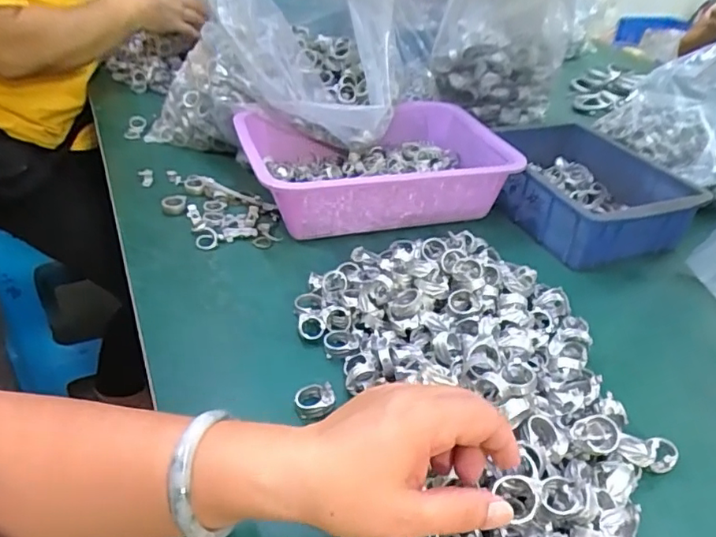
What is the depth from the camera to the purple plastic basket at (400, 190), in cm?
65.9
